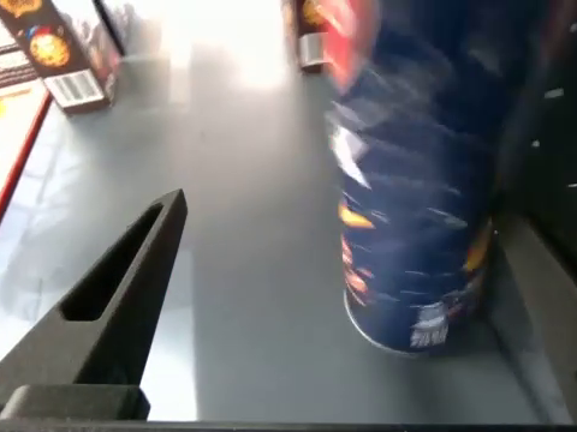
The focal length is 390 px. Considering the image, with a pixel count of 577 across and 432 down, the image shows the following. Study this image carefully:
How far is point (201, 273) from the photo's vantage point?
258 mm

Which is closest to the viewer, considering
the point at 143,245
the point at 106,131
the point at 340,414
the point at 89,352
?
the point at 89,352

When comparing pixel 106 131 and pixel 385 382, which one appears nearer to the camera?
pixel 385 382

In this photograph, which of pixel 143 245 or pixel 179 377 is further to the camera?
pixel 179 377

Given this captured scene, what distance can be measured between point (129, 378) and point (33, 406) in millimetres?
26

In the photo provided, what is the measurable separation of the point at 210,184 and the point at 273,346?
139mm

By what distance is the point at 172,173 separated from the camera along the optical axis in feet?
1.024

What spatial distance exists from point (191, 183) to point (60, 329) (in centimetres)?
23.7

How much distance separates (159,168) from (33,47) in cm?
13.7

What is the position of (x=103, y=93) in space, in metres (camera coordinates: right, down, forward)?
(-0.165, -0.110, 0.359)

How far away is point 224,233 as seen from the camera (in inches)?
10.91

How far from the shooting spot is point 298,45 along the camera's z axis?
353 mm

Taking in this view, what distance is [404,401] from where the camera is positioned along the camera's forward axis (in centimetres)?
19.3

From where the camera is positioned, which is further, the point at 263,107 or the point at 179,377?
the point at 263,107

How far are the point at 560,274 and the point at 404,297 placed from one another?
6.2cm

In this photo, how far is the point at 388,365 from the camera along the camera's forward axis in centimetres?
20.6

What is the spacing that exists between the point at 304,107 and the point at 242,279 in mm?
177

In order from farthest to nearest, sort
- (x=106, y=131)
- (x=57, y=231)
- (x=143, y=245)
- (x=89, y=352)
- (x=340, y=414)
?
1. (x=106, y=131)
2. (x=57, y=231)
3. (x=340, y=414)
4. (x=143, y=245)
5. (x=89, y=352)

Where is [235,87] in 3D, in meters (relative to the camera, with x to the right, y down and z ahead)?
(-0.051, -0.125, 0.381)

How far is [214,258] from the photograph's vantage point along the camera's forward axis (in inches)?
10.39

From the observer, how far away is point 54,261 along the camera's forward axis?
0.265m

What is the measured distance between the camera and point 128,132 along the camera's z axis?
0.344 meters

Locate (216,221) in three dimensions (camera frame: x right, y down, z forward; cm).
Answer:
(-5.1, 0.4, 28.4)
